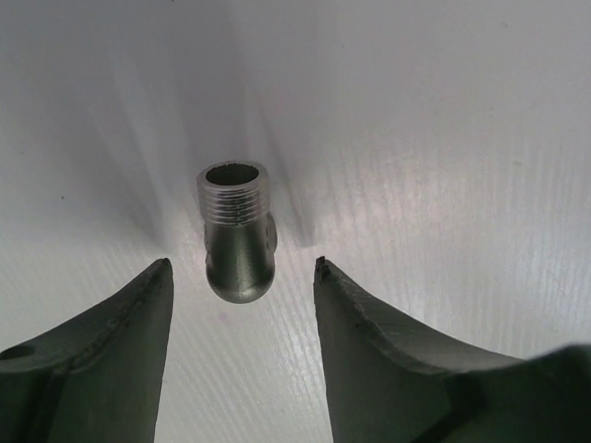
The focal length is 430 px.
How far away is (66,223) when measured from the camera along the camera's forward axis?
14.0cm

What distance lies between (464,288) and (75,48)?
163mm

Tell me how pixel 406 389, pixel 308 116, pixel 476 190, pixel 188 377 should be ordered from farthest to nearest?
pixel 188 377 → pixel 476 190 → pixel 308 116 → pixel 406 389

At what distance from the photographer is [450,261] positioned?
0.173 m

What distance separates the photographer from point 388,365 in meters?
0.072

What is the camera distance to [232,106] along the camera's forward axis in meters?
0.130

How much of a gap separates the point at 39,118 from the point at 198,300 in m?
0.085

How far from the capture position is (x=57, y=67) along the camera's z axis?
116 millimetres

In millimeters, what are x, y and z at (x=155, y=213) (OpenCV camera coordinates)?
(-48, -3, 144)

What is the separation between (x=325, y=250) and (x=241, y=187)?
2.26 inches

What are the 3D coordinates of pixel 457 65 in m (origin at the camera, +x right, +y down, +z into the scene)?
(0.048, -0.047, 0.134)

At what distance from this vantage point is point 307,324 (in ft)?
0.590

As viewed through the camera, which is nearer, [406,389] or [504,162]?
[406,389]

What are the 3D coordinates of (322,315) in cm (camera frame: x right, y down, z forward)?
(0.8, 2.8, 13.3)

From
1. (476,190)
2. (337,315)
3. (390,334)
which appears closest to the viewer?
(390,334)

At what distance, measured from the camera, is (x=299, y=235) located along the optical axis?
0.514 ft

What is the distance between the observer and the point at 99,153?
0.130 metres

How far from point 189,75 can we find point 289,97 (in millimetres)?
30

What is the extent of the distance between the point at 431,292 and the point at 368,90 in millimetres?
88

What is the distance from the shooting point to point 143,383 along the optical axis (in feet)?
0.340

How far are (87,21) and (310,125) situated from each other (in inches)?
2.78

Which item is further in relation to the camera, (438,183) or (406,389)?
(438,183)

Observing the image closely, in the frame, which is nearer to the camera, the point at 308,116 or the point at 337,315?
the point at 337,315
